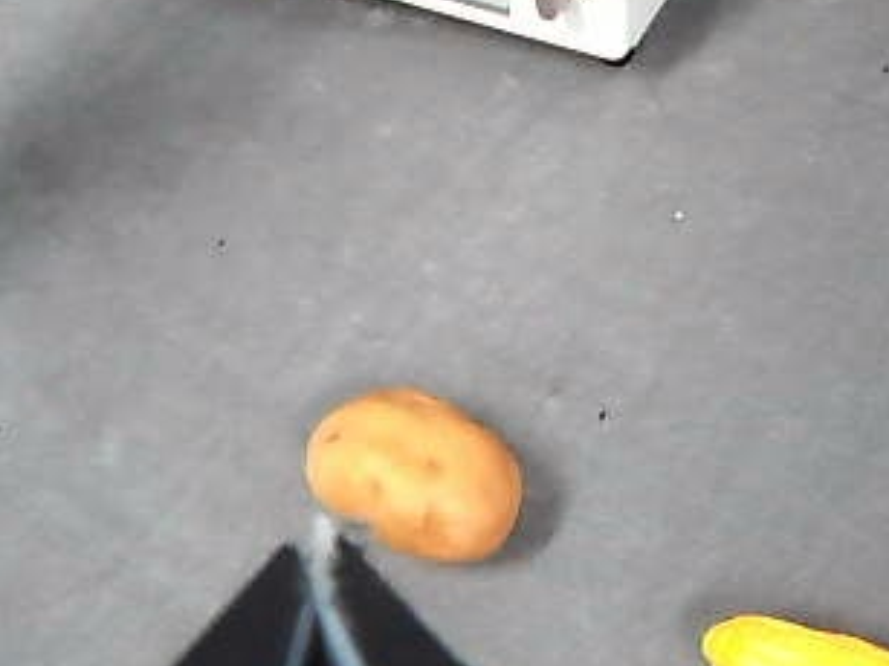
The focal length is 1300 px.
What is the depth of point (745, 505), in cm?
52.9
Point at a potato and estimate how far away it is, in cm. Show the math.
Pixel: (398, 458)
Opposite edges: (325, 418), (511, 529)
Apparent span = √((511 - 325)² + (529 - 418)²) = 217 px
Real span ≈ 8.7 cm
Distance from the camera = focal length × real span / apparent span = 1300 × 8.7 / 217 = 52.1 cm
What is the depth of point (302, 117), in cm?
69.7
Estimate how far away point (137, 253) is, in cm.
66.6
